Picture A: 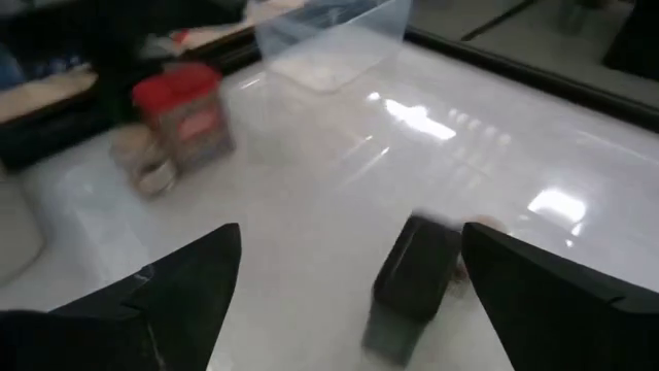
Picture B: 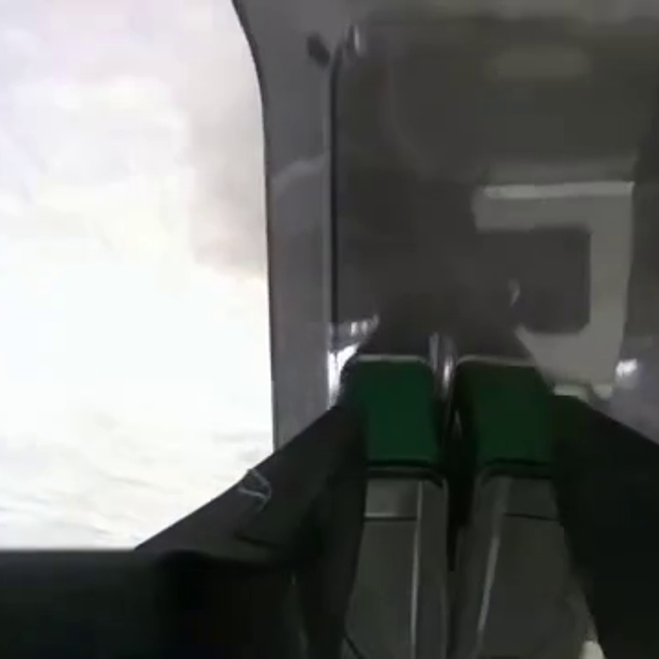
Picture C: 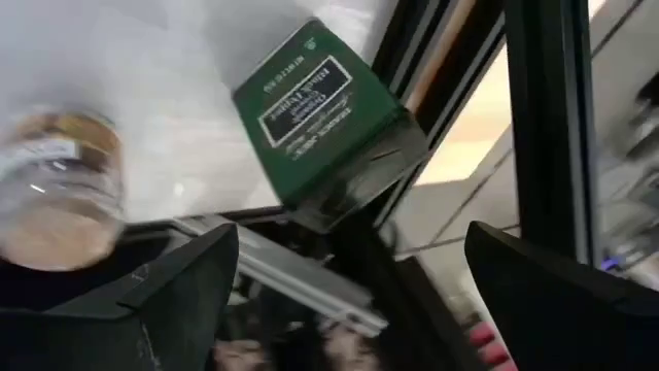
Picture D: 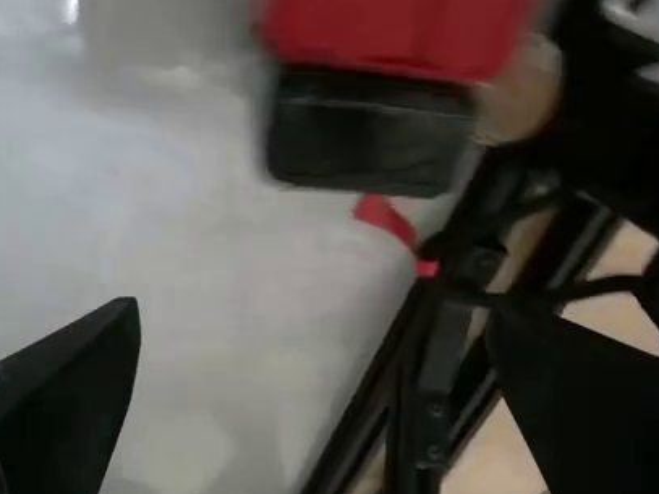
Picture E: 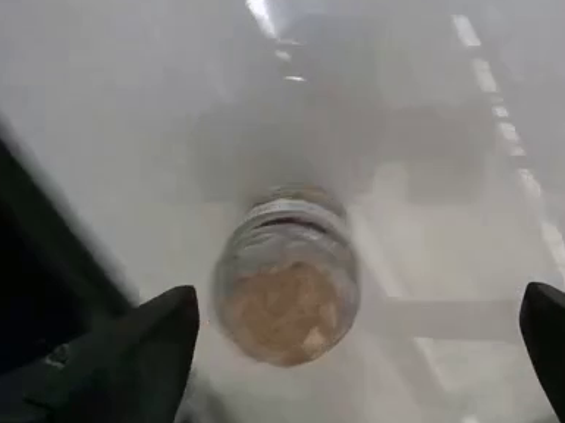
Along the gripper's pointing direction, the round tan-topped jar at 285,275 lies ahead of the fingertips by 0.012 m.
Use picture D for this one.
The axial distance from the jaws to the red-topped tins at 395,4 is 0.041 m.
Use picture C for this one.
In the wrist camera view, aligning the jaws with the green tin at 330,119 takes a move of 0.009 m to the left and 0.032 m up.
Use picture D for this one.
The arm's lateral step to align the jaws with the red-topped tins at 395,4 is 0.018 m to the right.
